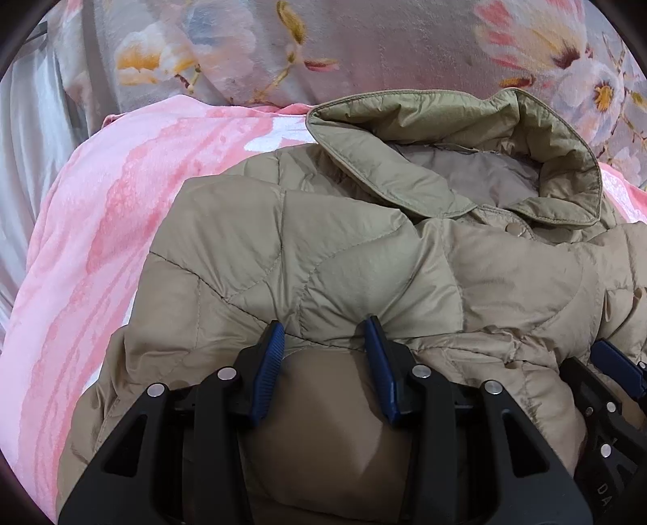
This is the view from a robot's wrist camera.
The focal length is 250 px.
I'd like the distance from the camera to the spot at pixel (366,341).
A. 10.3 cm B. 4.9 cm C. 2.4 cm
A
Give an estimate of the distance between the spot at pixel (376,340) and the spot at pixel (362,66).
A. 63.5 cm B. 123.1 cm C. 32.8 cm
C
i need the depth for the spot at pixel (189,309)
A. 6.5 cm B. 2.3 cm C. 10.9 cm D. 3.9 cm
C
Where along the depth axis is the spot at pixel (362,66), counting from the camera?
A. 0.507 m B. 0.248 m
B
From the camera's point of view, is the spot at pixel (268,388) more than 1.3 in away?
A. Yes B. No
A
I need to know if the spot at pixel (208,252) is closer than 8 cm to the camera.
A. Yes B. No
B
